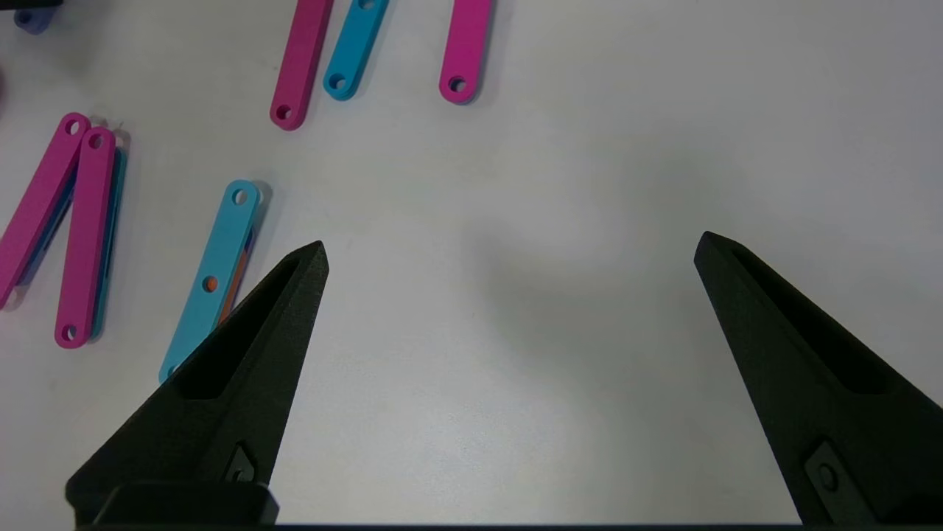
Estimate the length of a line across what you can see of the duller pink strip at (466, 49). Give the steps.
Actual size ≈ 2.1 cm
Edge pixels: (446, 46), (484, 53)
Apparent size = √((484 − 446)² + (53 − 46)²) = 39 px
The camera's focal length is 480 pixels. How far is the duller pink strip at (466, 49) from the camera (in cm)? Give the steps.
Distance from the camera = focal length × actual size ÷ apparent size = 480 × 2.1 ÷ 39 = 25.8 cm
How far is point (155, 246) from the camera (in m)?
0.279
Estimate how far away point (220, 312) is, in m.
0.257
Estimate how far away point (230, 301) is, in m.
0.264
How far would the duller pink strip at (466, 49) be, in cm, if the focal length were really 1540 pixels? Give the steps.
Distance from the camera = focal length × actual size ÷ apparent size = 1540 × 2.1 ÷ 39 = 82.9 cm
